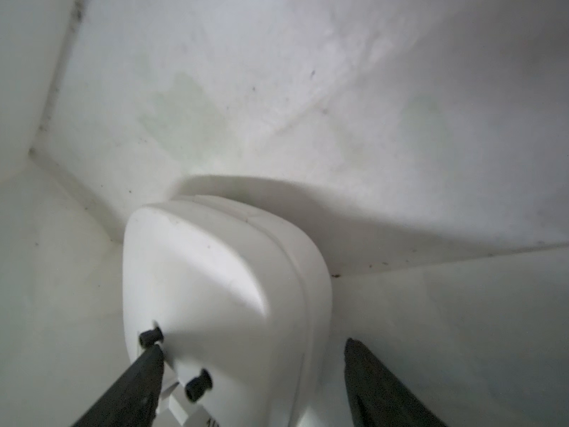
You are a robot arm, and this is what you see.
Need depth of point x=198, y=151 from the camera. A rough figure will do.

96 mm

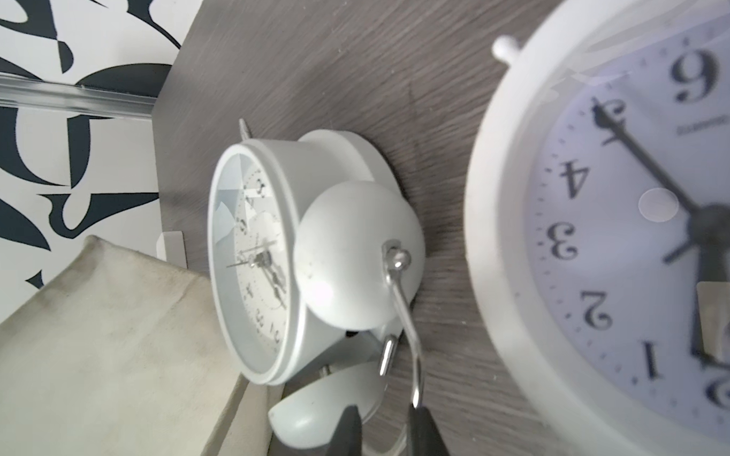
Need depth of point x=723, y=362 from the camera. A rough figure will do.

56 mm

